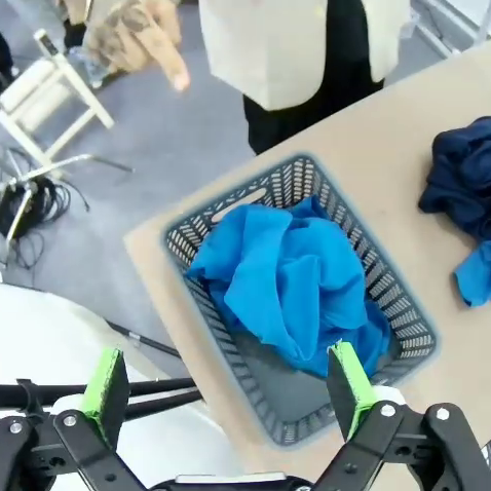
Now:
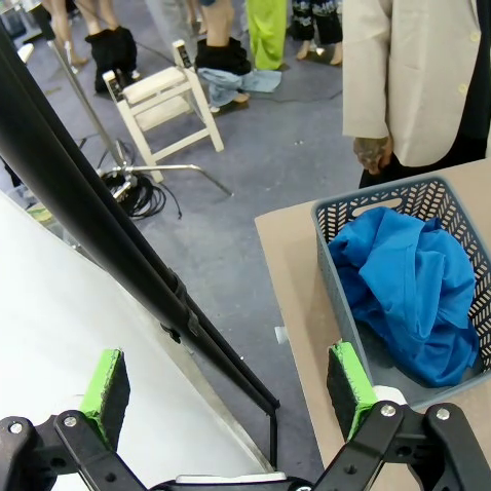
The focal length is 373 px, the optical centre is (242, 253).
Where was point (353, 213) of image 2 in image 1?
[213, 219]
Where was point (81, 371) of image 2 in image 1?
hidden
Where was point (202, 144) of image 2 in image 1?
[92, 124]
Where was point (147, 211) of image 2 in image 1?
[55, 212]
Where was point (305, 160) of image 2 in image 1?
[199, 113]
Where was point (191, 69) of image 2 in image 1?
[59, 55]
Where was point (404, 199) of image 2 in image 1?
[268, 188]
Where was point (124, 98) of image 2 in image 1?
[1, 107]
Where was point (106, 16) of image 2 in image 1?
out of view
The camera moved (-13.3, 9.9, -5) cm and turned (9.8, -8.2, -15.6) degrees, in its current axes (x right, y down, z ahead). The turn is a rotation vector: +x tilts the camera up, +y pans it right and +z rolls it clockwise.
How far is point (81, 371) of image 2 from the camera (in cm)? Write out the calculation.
Match in image 1: hidden, so can't triangulate
Depth by eye ≈ 68.5 cm
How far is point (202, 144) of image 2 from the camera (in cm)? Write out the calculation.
Match in image 1: (92, 124)
Lens distortion: too large to triangulate
Depth by eye ≈ 200.5 cm
